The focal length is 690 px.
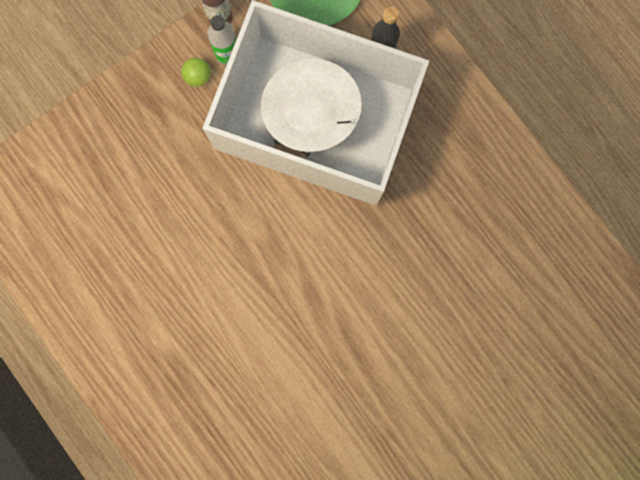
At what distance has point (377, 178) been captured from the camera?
161.3 centimetres

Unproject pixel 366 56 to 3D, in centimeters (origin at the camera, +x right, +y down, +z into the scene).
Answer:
(10.3, -40.7, 154.3)

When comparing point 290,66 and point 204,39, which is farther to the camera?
point 204,39

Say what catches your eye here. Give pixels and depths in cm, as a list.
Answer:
- bottle (221, 39): 150.9 cm

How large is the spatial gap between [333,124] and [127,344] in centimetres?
67.5

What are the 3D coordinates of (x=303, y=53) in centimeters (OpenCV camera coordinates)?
(-3.9, -44.3, 164.9)

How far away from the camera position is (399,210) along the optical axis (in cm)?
160.8

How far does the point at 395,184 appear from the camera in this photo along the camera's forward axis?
1.615m

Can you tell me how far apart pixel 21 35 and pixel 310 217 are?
1.499 m

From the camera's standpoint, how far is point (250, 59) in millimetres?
1624

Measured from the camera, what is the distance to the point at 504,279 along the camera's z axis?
1.590m

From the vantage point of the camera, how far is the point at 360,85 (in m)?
1.640

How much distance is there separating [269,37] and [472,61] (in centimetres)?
48.5

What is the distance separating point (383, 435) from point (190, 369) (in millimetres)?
456

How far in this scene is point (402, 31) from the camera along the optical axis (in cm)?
166.0

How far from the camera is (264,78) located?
1640mm
